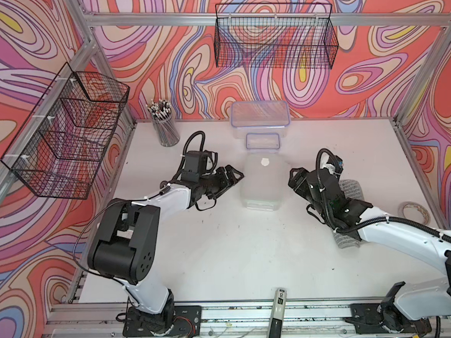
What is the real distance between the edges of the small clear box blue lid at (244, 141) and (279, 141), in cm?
14.0
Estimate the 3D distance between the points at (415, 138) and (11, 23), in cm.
135.0
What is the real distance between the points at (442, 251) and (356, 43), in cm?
77.4
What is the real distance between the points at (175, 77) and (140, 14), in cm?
25.7
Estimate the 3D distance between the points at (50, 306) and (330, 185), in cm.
81.3
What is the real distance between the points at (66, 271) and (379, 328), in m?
0.896
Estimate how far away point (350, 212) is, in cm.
62.2
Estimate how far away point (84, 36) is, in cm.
92.9
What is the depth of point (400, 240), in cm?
51.9
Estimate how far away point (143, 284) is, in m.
0.540
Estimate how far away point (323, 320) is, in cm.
76.1
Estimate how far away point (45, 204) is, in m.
0.763
